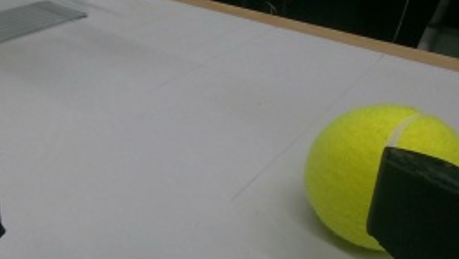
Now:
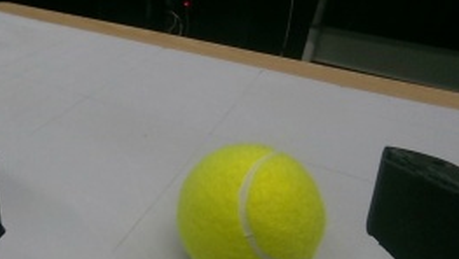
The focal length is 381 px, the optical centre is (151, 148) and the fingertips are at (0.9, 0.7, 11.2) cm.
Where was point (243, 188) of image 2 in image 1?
[390, 141]
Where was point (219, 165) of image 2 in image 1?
[362, 119]
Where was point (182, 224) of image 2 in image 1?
[312, 177]
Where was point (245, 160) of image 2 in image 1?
[393, 116]
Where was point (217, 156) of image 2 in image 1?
[358, 113]
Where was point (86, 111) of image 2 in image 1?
[199, 77]
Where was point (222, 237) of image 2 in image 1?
[362, 187]
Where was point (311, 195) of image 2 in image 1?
out of view
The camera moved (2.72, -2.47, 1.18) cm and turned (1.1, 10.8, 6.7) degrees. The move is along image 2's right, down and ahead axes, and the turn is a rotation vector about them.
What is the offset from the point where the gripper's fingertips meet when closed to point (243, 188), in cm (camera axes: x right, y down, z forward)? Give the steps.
Same point in image 1: (390, 141)
Lens distortion: small
Corrected for the turn = (390, 141) rotated by (-1.1, -10.8, -6.7) degrees = (298, 127)
Disparity in y = 127 - 188 = -61 px
Pixels from centre = 127 - 148 = -21 px
Depth = (focal length · move down - pixels from centre · move ahead) / disparity = (381 · (-2.47) - (-21) · 1.18) / (-61) = (-941.07 - (-24.78)) / (-61) = -916.29 / (-61) = 15.0 cm
Right of the camera = (x - centre x) · depth / focal length = (243 - 151) · 15.0 / 381 = 3.6 cm
Down from the camera = (y - centre y) · depth / focal length = (188 - 148) · 15.0 / 381 = 1.6 cm
From the fingertips = (right, down, depth) - fingertips = (3.6, 1.6, 15.0) - (0.9, 0.7, 11.2) = (2.7, 0.9, 3.8) cm
If I closed now, would that point be between the fingertips? no
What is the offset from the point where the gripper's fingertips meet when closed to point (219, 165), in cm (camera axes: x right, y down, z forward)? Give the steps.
Same point in image 1: (362, 119)
Lens distortion: small
Corrected for the turn = (362, 119) rotated by (-1.1, -10.8, -6.7) degrees = (272, 110)
Disparity in y = 110 - 165 = -55 px
Pixels from centre = 110 - 148 = -38 px
Depth = (focal length · move down - pixels from centre · move ahead) / disparity = (381 · (-2.47) - (-38) · 1.18) / (-55) = (-941.07 - (-44.84)) / (-55) = -896.23 / (-55) = 16.3 cm
Right of the camera = (x - centre x) · depth / focal length = (219 - 151) · 16.3 / 381 = 2.9 cm
Down from the camera = (y - centre y) · depth / focal length = (165 - 148) · 16.3 / 381 = 0.7 cm
From the fingertips = (right, down, depth) - fingertips = (2.9, 0.7, 16.3) - (0.9, 0.7, 11.2) = (2.0, 0.0, 5.1) cm
If I closed now, would that point be between the fingertips? no
